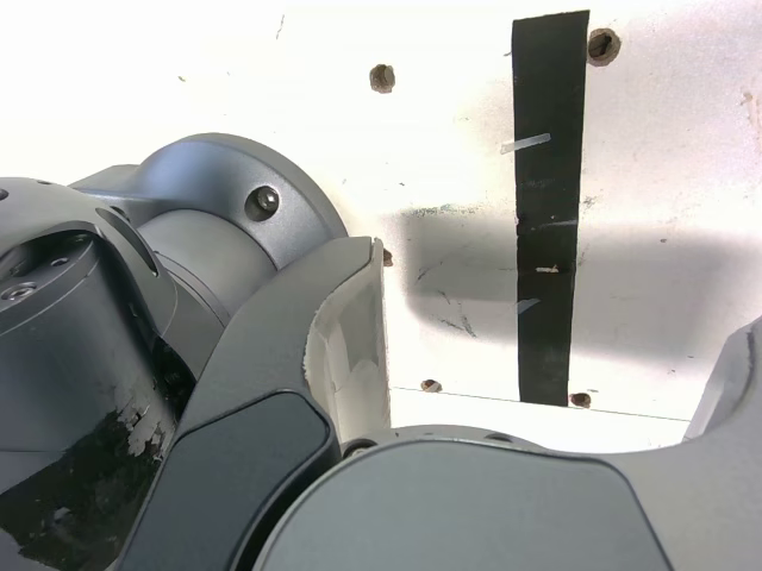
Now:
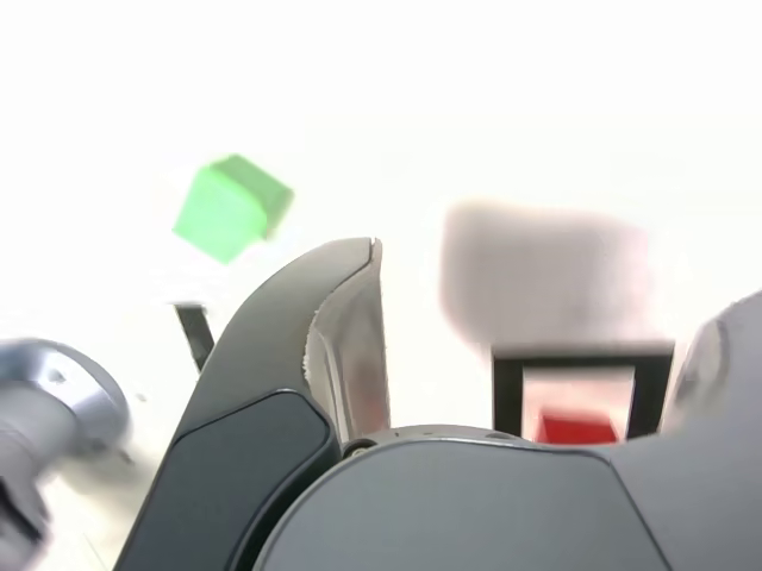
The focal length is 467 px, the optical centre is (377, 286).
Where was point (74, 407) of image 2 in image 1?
[272, 249]
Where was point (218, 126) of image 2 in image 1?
out of view
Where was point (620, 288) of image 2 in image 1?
out of view
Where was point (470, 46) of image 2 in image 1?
out of view
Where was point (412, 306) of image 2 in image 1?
out of view
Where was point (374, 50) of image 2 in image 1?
out of view
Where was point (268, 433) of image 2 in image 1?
on the gripper
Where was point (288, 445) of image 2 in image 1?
on the gripper
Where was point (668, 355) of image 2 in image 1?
out of view
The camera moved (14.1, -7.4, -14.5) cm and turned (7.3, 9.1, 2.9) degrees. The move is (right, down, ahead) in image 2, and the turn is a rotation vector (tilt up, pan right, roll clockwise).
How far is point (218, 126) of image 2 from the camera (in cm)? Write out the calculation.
Same point in image 1: out of view, so can't triangulate
Depth ≈ 23.5 cm
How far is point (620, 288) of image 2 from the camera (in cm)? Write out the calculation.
Same point in image 1: out of view, so can't triangulate
Depth ≈ 24.3 cm
